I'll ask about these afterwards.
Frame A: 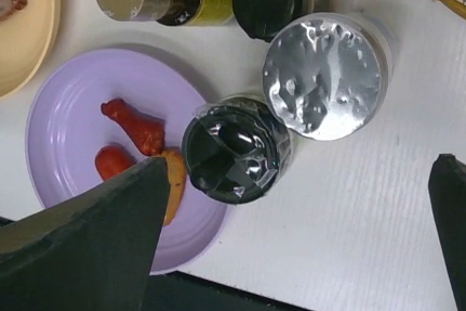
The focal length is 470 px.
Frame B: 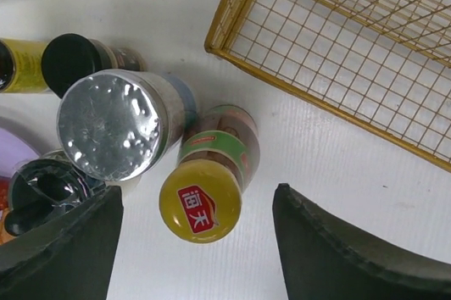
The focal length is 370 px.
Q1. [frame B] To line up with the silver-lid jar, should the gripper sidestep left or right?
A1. left

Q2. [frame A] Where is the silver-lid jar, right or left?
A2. right

